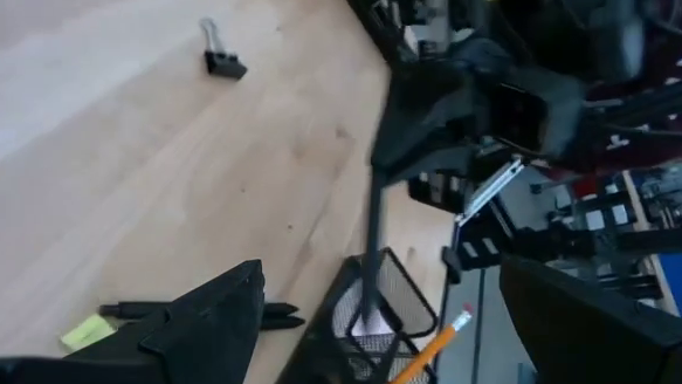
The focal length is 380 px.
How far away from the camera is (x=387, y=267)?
0.361m

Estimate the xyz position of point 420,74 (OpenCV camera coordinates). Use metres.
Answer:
(0.053, -0.078, 0.253)

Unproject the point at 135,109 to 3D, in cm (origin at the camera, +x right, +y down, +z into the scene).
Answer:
(-14.1, -5.6, 26.1)

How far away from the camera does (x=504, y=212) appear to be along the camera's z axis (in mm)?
766

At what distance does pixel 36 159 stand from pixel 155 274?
0.296 feet

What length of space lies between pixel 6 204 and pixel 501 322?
122.18 inches

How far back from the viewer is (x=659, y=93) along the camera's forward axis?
1.672 ft

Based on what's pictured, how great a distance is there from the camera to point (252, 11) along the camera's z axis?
38.9 centimetres

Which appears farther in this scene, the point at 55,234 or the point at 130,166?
the point at 130,166

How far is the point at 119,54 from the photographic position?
266mm

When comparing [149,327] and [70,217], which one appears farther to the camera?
[70,217]

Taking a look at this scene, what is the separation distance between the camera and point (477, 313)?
2.547 m

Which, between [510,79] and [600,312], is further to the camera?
[510,79]

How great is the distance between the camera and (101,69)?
0.252 m

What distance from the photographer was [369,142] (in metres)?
0.487

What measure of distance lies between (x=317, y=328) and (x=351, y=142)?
22.5 cm

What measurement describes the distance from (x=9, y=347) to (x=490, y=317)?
2931 mm
